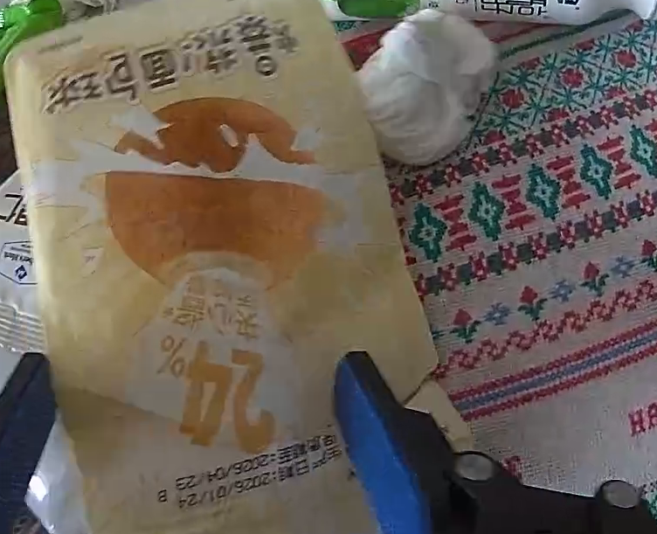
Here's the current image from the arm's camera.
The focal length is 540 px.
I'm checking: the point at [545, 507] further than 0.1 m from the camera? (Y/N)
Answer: N
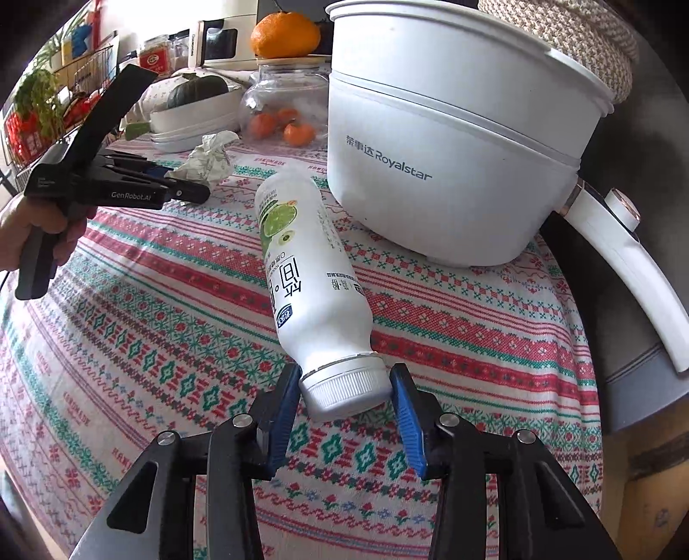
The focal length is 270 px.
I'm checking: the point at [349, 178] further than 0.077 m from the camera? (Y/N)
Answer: Y
